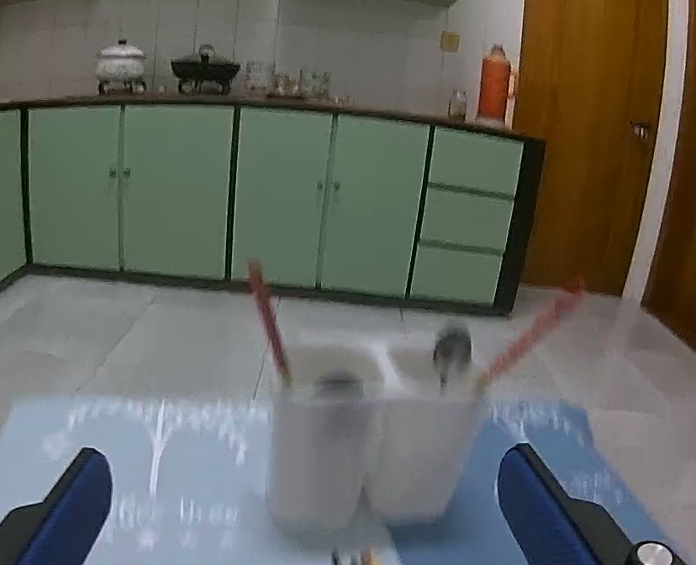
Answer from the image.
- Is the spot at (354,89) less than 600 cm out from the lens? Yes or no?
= Yes
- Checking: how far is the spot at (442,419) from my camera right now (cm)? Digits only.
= 32.5
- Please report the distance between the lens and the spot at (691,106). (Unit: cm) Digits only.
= 222.2
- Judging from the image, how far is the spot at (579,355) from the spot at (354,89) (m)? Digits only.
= 1.545
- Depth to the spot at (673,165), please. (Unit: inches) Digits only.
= 92.1
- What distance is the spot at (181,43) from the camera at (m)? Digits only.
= 2.203
